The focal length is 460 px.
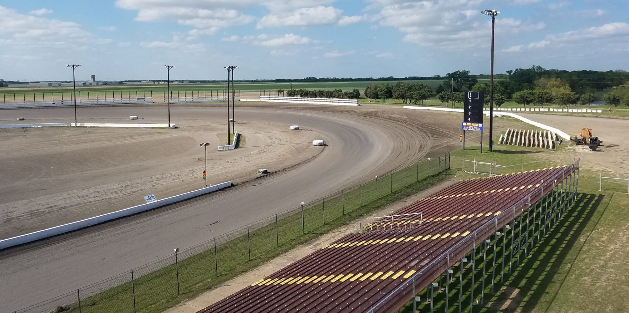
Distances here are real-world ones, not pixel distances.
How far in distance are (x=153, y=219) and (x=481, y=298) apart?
1946 centimetres

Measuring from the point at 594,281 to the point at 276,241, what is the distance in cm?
1390

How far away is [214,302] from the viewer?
57.2ft

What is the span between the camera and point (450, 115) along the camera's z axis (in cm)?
7288

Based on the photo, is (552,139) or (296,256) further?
(552,139)

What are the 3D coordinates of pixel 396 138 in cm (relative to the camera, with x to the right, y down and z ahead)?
(991, -213, 5550)

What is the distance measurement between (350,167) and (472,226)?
74.4 feet

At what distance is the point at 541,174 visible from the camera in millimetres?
27578

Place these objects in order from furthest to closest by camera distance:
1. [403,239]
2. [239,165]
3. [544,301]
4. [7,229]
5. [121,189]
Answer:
[239,165] → [121,189] → [7,229] → [403,239] → [544,301]

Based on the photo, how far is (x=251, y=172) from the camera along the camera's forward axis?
130 ft

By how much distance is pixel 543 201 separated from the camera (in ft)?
89.9

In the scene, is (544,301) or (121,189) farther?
(121,189)

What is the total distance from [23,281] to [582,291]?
2252 centimetres

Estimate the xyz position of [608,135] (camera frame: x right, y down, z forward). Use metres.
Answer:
(32.95, -2.32, 51.78)

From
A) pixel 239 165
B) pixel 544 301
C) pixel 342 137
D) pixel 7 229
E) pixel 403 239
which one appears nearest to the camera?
pixel 544 301

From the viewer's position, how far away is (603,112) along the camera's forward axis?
76.5m

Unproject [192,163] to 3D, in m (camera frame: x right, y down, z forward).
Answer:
(-11.53, 0.65, 43.59)

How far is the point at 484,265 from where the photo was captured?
16.2m

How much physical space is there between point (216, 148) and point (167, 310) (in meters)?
35.1

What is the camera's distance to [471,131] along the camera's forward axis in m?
58.6

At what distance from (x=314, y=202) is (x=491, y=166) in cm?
1690

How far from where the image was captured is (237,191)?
111ft

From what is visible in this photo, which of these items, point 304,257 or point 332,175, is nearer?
point 304,257
